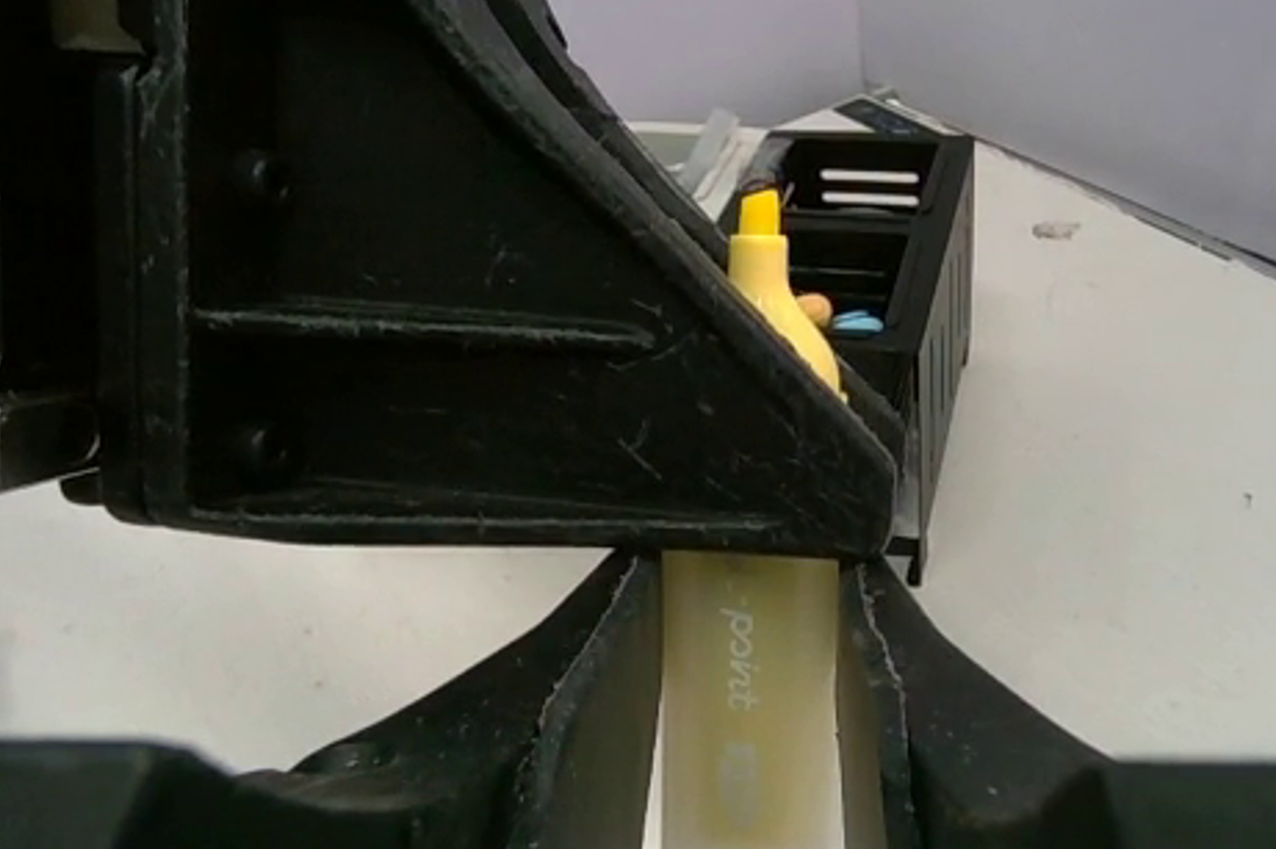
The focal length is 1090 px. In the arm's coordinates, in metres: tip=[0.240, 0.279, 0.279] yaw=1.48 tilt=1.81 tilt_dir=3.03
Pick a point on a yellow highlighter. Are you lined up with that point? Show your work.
Yellow highlighter: at (751, 623)
Spot straight below the gripper: (752, 565)
Offset right in the image ≈ 0.001 m
Offset up in the image ≈ -0.012 m
Image right, in the arm's axes = (cos(yaw), sin(yaw)) = (cos(1.48), sin(1.48)) = (0.091, 0.996)
Image up, in the arm's axes = (-sin(yaw), cos(yaw)) = (-0.996, 0.091)
Move = offset right · image right + offset up · image up = 0.001 · (0.091, 0.996) + (-0.012) · (-0.996, 0.091) = (0.012, 0.000) m
Goal = tip + move = (0.240, 0.279) + (0.012, 0.000) = (0.252, 0.279) m
Distance to move = √(0.012² + 0.000²) = 0.012 m
Lined up (within 0.02 m)? 0.012 < 0.02, so yes
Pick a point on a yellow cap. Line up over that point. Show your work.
Yellow cap: at (770, 228)
Spot straight below the gripper: (752, 565)
Offset right in the image ≈ 0.006 m
Offset up in the image ≈ 0.017 m
Image right, in the arm's axes = (cos(yaw), sin(yaw)) = (cos(1.48), sin(1.48)) = (0.091, 0.996)
Image up, in the arm's axes = (-sin(yaw), cos(yaw)) = (-0.996, 0.091)
Move = offset right · image right + offset up · image up = 0.006 · (0.091, 0.996) + 0.017 · (-0.996, 0.091) = (-0.016, 0.008) m
Goal = tip + move = (0.240, 0.279) + (-0.016, 0.008) = (0.224, 0.287) m
Distance to move = √((-0.016)² + 0.008²) = 0.018 m
Lined up before moving (within 0.02 m)? 0.018 < 0.02, so yes
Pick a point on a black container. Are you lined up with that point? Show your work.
Black container: at (898, 241)
Spot straight below the gripper: (752, 565)
Offset right in the image ≈ 0.041 m
Offset up in the image ≈ 0.322 m
Image right, in the arm's axes = (cos(yaw), sin(yaw)) = (cos(1.48), sin(1.48)) = (0.091, 0.996)
Image up, in the arm's axes = (-sin(yaw), cos(yaw)) = (-0.996, 0.091)
Move = offset right · image right + offset up · image up = 0.041 · (0.091, 0.996) + 0.322 · (-0.996, 0.091) = (-0.317, 0.070) m
Goal = tip + move = (0.240, 0.279) + (-0.317, 0.070) = (-0.077, 0.349) m
Distance to move = √((-0.317)² + 0.070²) = 0.325 m
Lined up (within 0.02 m)? 0.325 ≥ 0.02, so no
